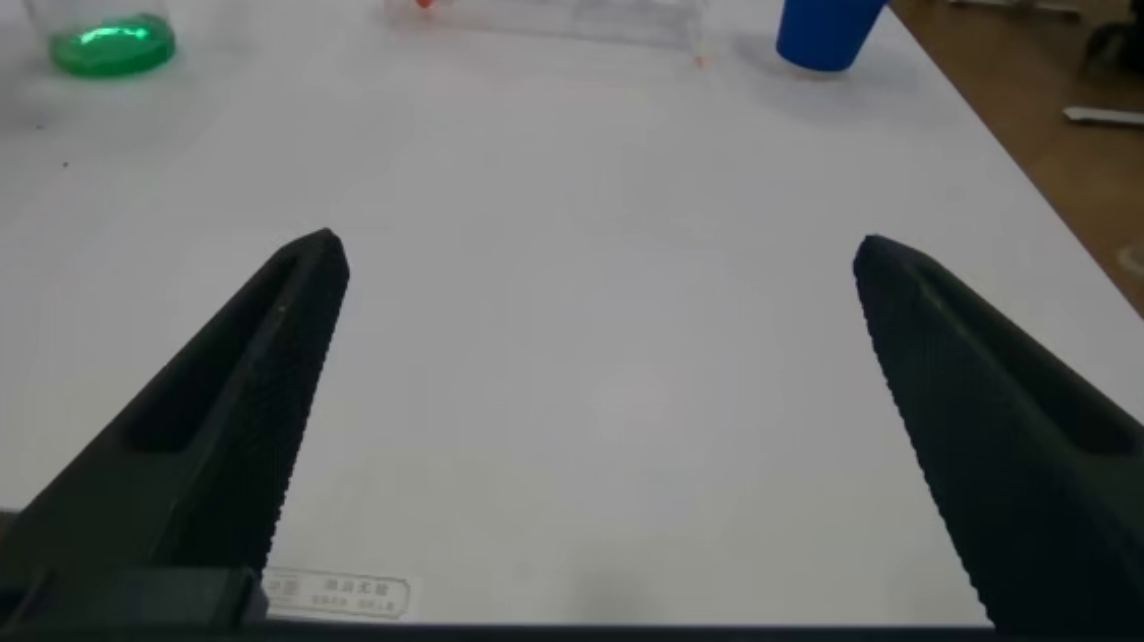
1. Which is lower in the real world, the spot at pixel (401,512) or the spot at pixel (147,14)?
The spot at pixel (401,512)
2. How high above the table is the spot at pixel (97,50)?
0.021 m
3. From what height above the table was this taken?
0.226 m
